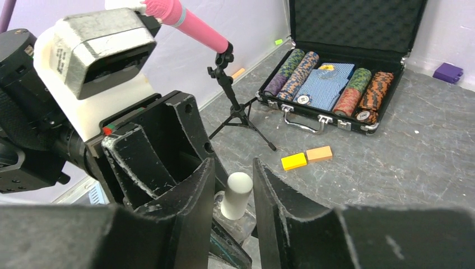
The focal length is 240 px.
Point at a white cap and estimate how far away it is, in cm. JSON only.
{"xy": [240, 183], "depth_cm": 14.1}
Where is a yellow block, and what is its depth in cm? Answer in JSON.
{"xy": [296, 161], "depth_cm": 52.2}
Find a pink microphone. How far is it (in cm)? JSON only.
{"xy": [167, 10], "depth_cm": 33.0}
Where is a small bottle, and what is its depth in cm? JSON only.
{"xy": [234, 218], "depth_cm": 15.6}
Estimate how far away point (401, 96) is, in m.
0.54
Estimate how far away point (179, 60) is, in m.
0.69
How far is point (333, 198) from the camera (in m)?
0.46
